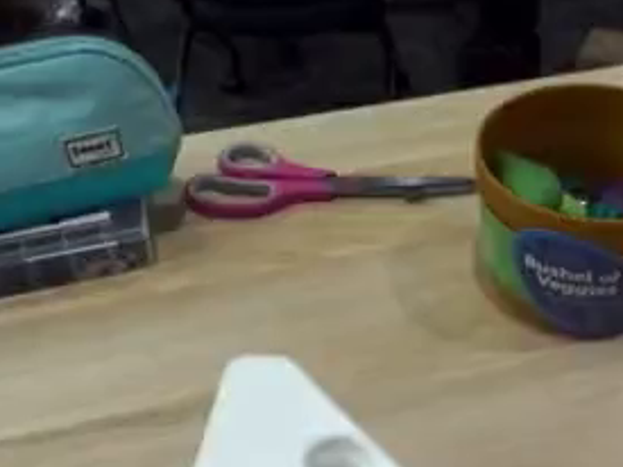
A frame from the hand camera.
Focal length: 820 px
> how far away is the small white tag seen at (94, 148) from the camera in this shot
57.7 cm
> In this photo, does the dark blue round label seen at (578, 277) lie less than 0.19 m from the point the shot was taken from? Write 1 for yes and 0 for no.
0
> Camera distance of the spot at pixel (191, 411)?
48.1 cm
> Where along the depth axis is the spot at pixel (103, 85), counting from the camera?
56.9 cm
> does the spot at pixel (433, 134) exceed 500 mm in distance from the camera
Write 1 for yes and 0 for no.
1
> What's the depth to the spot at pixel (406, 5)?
307.1 cm
